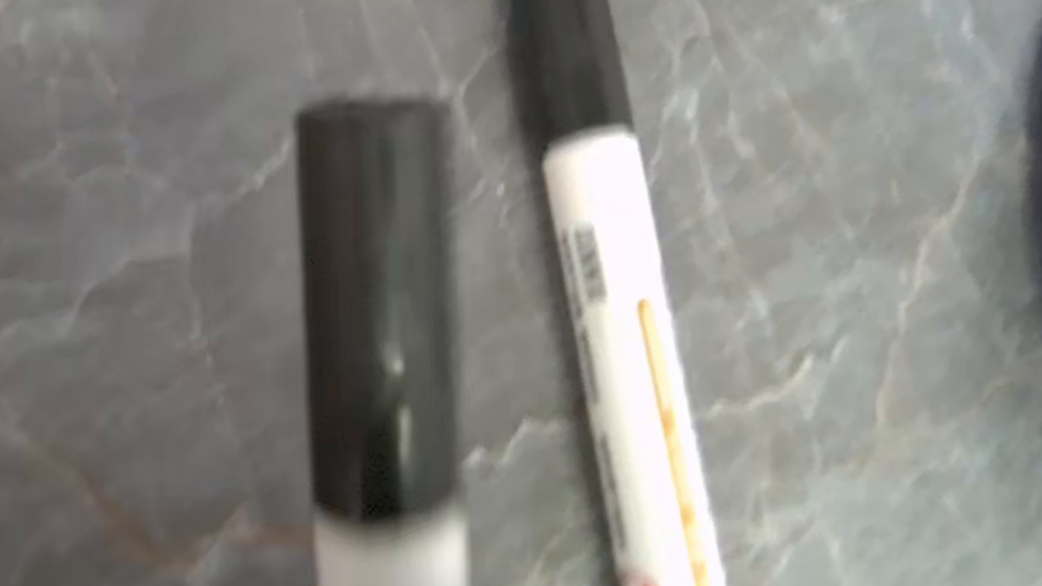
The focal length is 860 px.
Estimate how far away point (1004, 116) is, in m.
0.155
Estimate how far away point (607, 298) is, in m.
0.116
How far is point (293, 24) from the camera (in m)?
0.122
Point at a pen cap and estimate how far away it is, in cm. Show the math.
Location: (570, 64)
Opposite edges: (512, 25), (609, 5)
Size in pixels = √((609 − 512)² + (25 − 5)²) = 99 px
Real size ≈ 1.4 cm
Distance from the camera = focal length × real size / size in pixels = 860 × 1.4 / 99 = 12.2 cm
